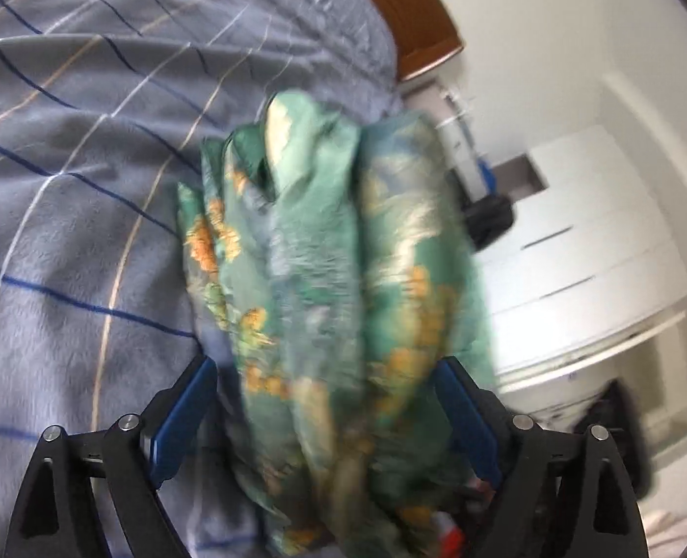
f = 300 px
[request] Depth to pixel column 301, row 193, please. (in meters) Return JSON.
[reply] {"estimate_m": 0.124}
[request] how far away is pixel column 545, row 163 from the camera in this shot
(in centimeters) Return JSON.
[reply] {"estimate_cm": 218.2}
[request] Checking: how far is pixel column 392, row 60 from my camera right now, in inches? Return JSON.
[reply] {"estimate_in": 47.1}
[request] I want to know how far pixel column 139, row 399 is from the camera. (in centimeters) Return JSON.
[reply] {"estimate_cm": 8.5}
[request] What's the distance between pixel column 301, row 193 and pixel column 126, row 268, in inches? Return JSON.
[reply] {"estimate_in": 3.1}
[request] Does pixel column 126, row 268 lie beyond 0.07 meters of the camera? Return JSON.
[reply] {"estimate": true}
